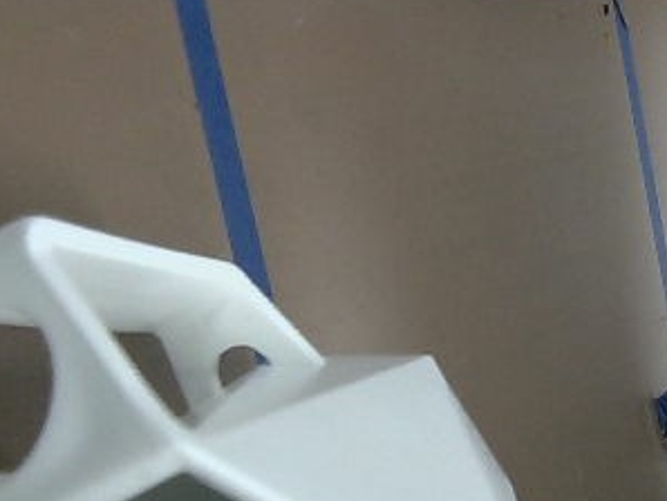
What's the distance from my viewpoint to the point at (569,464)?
That's 36.6 centimeters.
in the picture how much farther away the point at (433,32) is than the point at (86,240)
Depth difference is 15.5 centimeters.
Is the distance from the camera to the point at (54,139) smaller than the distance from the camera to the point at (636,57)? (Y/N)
Y.
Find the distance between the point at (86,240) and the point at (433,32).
They're about 18.5 centimeters apart.
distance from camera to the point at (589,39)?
The camera is 41.6 centimeters from the point at (589,39).
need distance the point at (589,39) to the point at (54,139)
Best guess: 25.4 centimeters.
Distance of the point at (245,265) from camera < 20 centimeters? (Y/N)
N.
